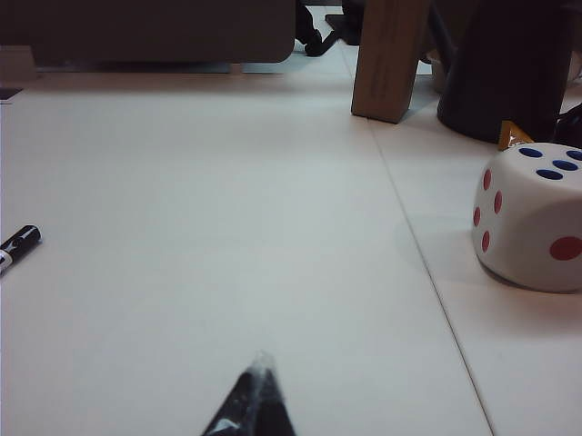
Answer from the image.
Of the point at <375, 139> and the big dice at <532, 219>, which one is farther from the camera?
The point at <375, 139>.
Range to the point at <456, 238>?
13.7 inches.
Need depth of the point at <78, 183> from the camera.
16.2 inches.
What distance is the point at <146, 195> from the camera at?
15.5 inches.
ok so the point at <260, 133> and the point at <220, 104>, which one is further away from the camera in this shot
The point at <220, 104>.
dist the point at <220, 104> to the big dice at <532, 219>?
17.9 inches.
What's the as-the-crow-flies distance from the point at <171, 400> to the point at <456, 238>?
9.9 inches.
the camera and the point at <171, 400> more than 4 inches apart? Answer yes or no.
Yes.
